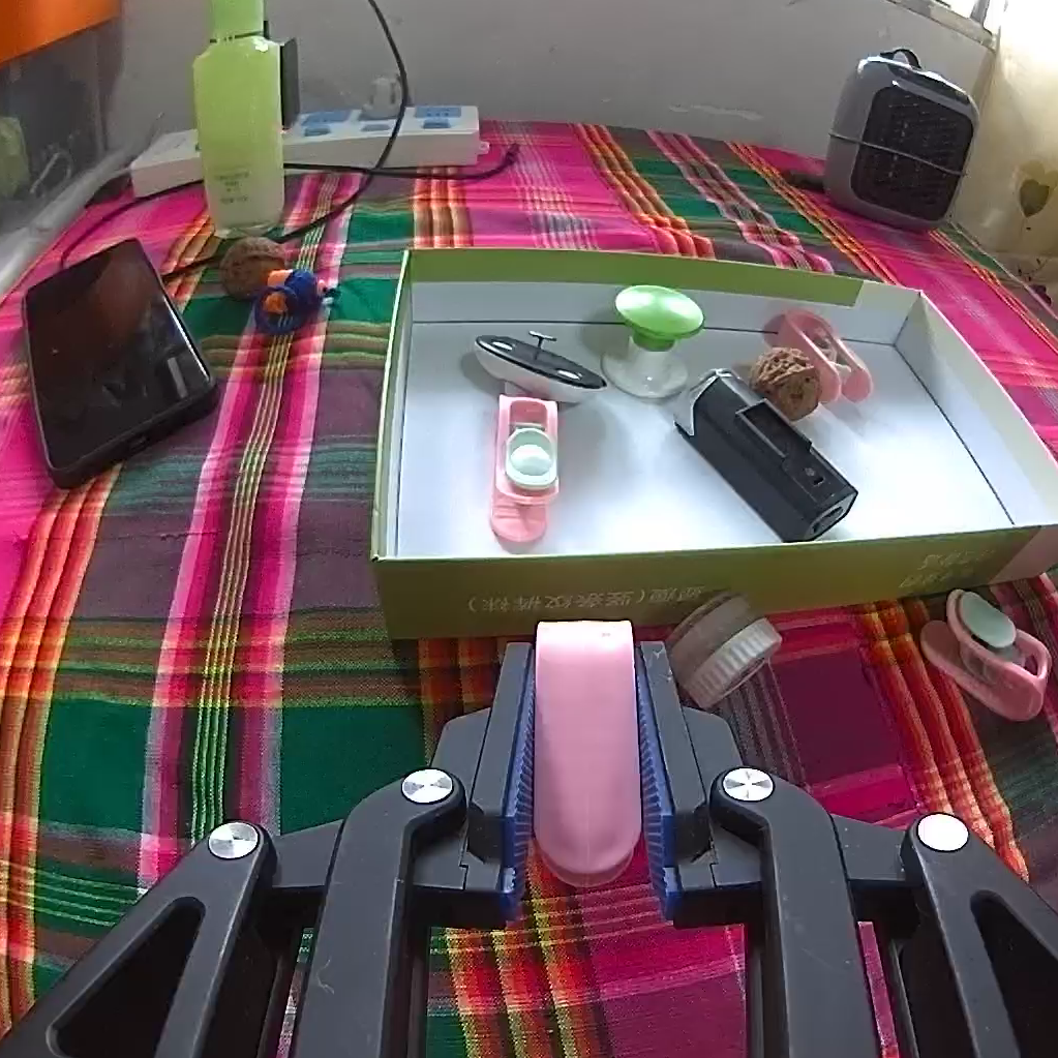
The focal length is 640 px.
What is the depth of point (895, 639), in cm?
18.1
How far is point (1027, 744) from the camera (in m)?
0.159
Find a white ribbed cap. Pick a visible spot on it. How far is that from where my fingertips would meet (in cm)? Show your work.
Where the fingertips would meet: at (581, 666), depth ~ 13.1 cm
White ribbed cap: at (726, 643), depth ~ 14.5 cm
Forward = object depth - fingertip depth = 14.5 - 13.1 = 1.4 cm
Right of the fingertips ~ 3.4 cm
Down from the fingertips ~ -0.1 cm
Total distance = sqrt(forward**2 + right**2 + down**2) = sqrt(1.4**2 + 3.4**2 + (-0.1)**2) = 3.7 cm
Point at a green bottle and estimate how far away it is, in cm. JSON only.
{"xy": [238, 106], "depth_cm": 24.2}
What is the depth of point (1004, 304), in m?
0.382
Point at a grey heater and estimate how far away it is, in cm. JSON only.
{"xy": [898, 138], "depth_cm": 37.8}
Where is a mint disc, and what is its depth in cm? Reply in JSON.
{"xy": [525, 464], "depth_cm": 17.5}
